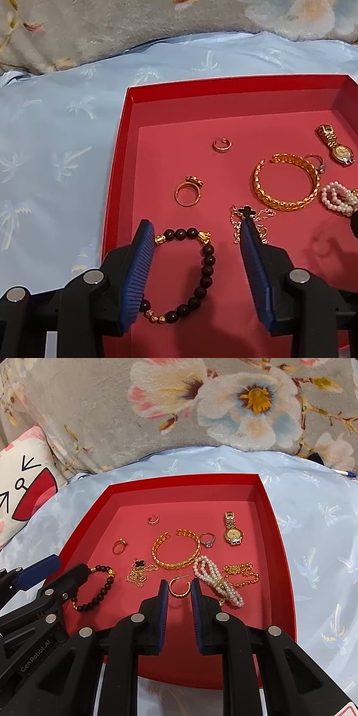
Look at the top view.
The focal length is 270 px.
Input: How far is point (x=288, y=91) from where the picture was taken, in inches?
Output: About 10.1 in.
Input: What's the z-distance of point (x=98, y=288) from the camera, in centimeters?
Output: Point (x=98, y=288) sits about 7.4 cm away.
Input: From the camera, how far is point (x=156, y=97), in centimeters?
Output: I'd estimate 25.7 cm.
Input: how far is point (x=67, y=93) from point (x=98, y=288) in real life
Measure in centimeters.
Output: I'd say 31.8 cm.
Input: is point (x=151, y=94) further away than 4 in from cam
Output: Yes.
